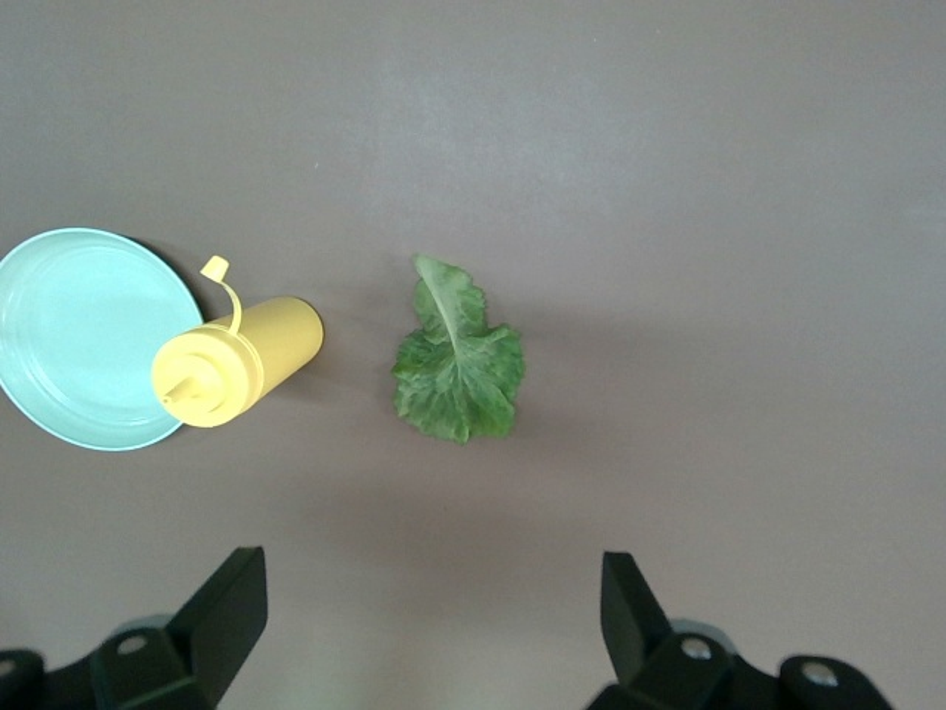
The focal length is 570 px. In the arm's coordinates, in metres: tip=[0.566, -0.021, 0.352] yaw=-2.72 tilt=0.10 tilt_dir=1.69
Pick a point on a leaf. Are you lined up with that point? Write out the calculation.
Leaf: at (458, 370)
Spot straight below the gripper: (471, 343)
Offset right in the image ≈ -0.012 m
Offset up in the image ≈ -0.023 m
Image right, in the arm's axes = (cos(yaw), sin(yaw)) = (cos(-2.72), sin(-2.72)) = (-0.912, -0.409)
Image up, in the arm's axes = (-sin(yaw), cos(yaw)) = (0.409, -0.912)
Move = offset right × image right + offset up × image up = -0.012 × (-0.912, -0.409) + (-0.023) × (0.409, -0.912) = (0.002, 0.026) m
New position = tip + move = (0.566, -0.021) + (0.002, 0.026) = (0.568, 0.005) m
Distance to move = √(0.002² + 0.026²) = 0.026 m
Lined up (within 0.02 m)? 0.026 ≥ 0.02, so no
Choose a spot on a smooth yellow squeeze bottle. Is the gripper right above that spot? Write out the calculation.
Smooth yellow squeeze bottle: at (222, 366)
Spot straight below the gripper: (471, 343)
Offset right in the image ≈ -0.150 m
Offset up in the image ≈ 0.016 m (measured in the arm's xy plane; from this camera angle, the point appears below the landing spot)
Image right, in the arm's axes = (cos(yaw), sin(yaw)) = (cos(-2.72), sin(-2.72)) = (-0.912, -0.409)
Image up, in the arm's axes = (-sin(yaw), cos(yaw)) = (0.409, -0.912)
Move = offset right × image right + offset up × image up = -0.150 × (-0.912, -0.409) + 0.016 × (0.409, -0.912) = (0.143, 0.047) m
New position = tip + move = (0.566, -0.021) + (0.143, 0.047) = (0.709, 0.026) m
Distance to move = √(0.143² + 0.047²) = 0.151 m
Lined up (within 0.02 m)? 0.151 ≥ 0.02, so no
